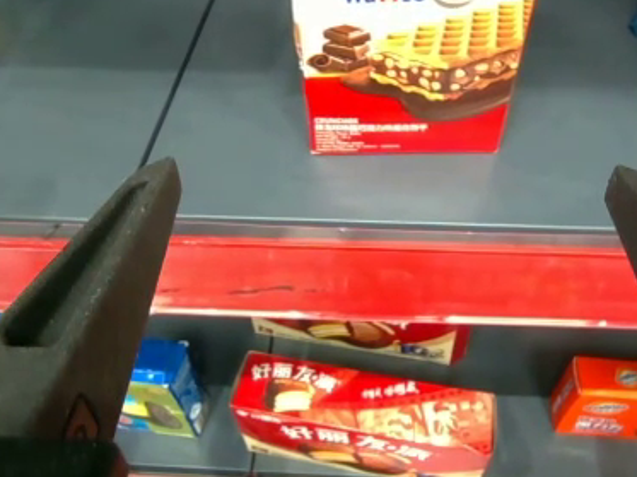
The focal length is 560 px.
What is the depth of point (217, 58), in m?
0.344
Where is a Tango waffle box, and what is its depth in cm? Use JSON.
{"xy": [417, 17], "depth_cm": 23.3}
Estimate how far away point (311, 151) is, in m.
0.284
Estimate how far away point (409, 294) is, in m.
0.255
